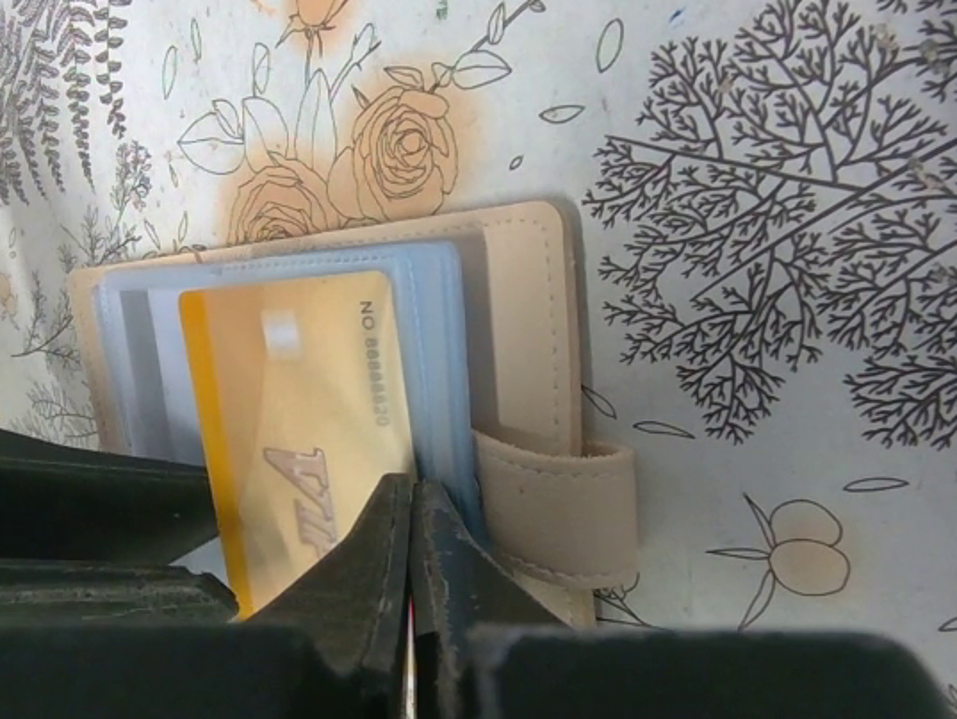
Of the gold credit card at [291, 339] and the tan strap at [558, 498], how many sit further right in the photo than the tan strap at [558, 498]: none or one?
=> none
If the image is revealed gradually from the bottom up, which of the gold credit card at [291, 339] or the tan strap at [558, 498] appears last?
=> the gold credit card
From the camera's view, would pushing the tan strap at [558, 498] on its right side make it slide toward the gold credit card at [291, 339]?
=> yes
